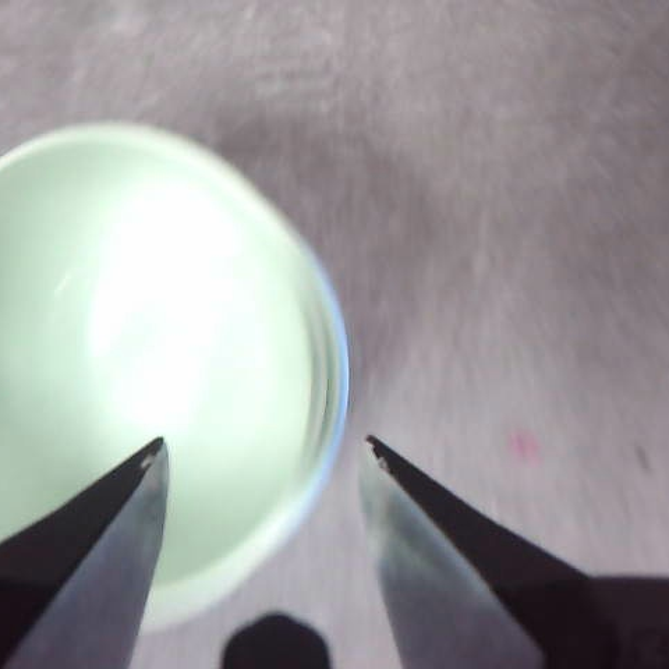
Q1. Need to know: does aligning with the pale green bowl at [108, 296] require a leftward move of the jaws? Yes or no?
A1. Yes.

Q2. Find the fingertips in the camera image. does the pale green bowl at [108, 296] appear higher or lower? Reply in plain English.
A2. In the camera image, the pale green bowl at [108, 296] appears higher than the fingertips.

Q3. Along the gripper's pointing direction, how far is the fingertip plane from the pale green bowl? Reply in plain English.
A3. 11.8 cm more.

